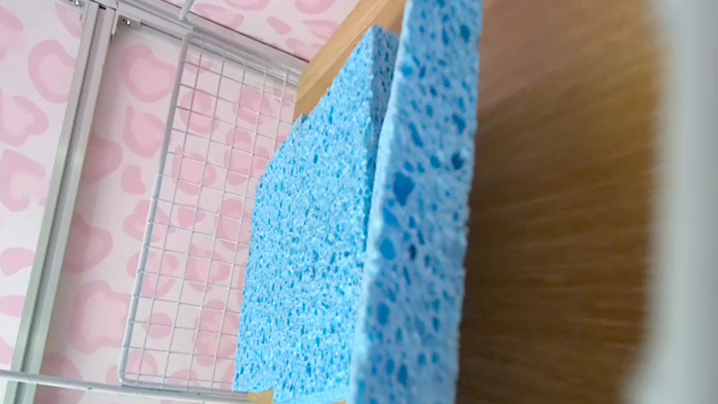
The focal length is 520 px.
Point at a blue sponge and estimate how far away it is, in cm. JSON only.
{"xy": [401, 402], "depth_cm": 7.1}
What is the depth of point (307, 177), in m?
0.196
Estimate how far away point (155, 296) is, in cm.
70.8
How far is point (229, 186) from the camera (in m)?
0.756
